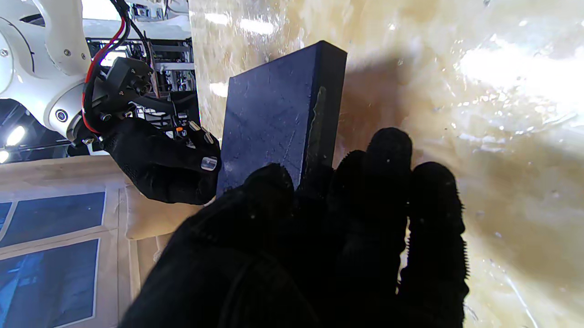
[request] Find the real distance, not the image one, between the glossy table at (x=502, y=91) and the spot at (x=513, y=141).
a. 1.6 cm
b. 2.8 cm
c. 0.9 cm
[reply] b
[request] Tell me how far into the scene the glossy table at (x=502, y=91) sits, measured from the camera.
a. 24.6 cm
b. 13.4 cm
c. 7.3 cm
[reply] b
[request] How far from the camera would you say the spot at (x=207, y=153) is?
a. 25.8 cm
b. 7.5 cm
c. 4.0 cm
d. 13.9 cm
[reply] a
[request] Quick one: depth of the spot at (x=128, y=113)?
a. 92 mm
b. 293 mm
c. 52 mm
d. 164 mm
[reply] b
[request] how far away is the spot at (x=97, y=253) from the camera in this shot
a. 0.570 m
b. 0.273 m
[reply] a
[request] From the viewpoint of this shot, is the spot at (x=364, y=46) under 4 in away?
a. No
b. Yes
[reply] a
